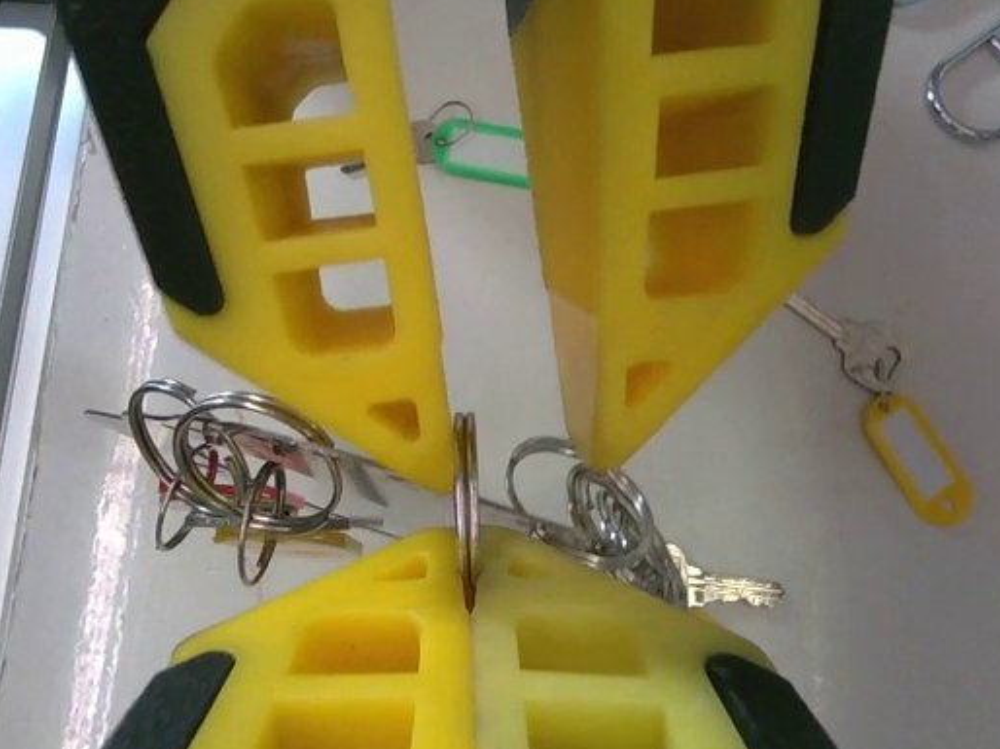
> Suppose a tracker confused the two and placed the yellow tag at <927, 471> at the key at <707, 588>'s location. In the image, is its error toward the right or left?
Left
> If the yellow tag at <927, 471> drifted to the right in the image and the key at <707, 588> didn't move, would the two get closer horizontally?
No
> Suppose the gripper picks items starting from the bottom of the frame and working up. Which of the key at <707, 588> or the yellow tag at <927, 471> does it pick first?
The key
